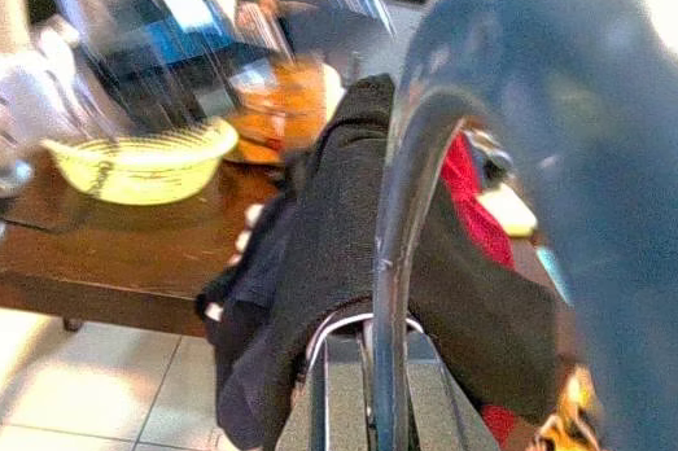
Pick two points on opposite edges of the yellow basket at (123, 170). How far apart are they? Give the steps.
Physical size ≈ 23.8 cm
Edge pixels: (64, 178), (224, 157)
Size in the image = √((224 - 64)² + (178 - 157)²) = 161 px
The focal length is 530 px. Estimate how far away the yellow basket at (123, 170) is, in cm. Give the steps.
Depth = focal length × physical size / size in the image = 530 × 23.8 / 161 = 78.3 cm
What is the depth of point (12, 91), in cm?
26.3
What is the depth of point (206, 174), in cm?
83.2
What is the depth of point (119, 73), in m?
0.23
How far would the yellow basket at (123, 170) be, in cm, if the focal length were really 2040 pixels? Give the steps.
Depth = focal length × physical size / size in the image = 2040 × 23.8 / 161 = 301.6 cm
